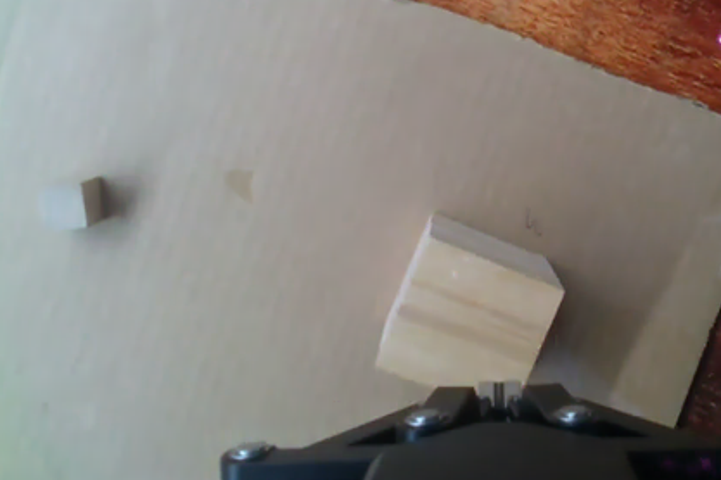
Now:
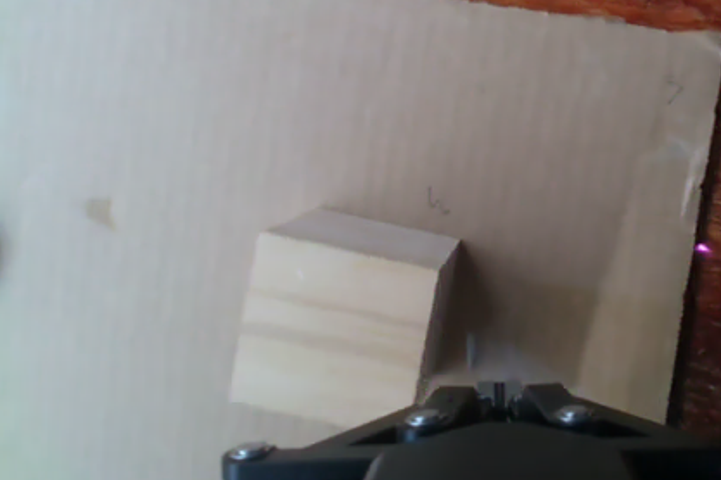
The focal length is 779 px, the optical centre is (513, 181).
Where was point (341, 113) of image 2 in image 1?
[468, 137]
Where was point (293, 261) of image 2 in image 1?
[452, 266]
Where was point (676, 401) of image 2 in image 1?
[685, 412]
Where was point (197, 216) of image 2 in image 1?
[327, 201]
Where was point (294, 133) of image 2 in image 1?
[425, 147]
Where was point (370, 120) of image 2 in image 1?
[492, 147]
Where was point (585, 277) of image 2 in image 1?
[637, 304]
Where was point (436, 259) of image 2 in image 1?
[552, 279]
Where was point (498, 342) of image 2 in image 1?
[559, 345]
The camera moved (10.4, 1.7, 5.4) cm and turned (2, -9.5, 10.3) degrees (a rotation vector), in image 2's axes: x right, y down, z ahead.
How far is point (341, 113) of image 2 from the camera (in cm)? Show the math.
Same point in image 1: (468, 137)
Lens distortion: small
With the camera's turn undone = (468, 137) rotated by (-2, 9.5, -10.3) degrees = (592, 161)
Parallax in x = 592 - 341 = 251 px
Pixels from centre = 592 - 513 = 79 px
Depth = (focal length * move right - pixels from centre * move ahead) / parallax = (779 * 10.4 - 79 * 5.4) / 251 = (8101.6 - 426.6) / 251 = 7675 / 251 = 30.6 cm
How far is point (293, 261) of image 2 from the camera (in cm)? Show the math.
Same point in image 1: (452, 266)
Lens distortion: small
With the camera's turn undone = (452, 266) rotated by (-2, 9.5, -10.3) degrees = (600, 292)
Parallax in x = 600 - 293 = 307 px
Pixels from centre = 600 - 513 = 87 px
Depth = (focal length * move right - pixels from centre * move ahead) / parallax = (779 * 10.4 - 87 * 5.4) / 307 = (8101.6 - 469.8) / 307 = 7631.8 / 307 = 24.9 cm
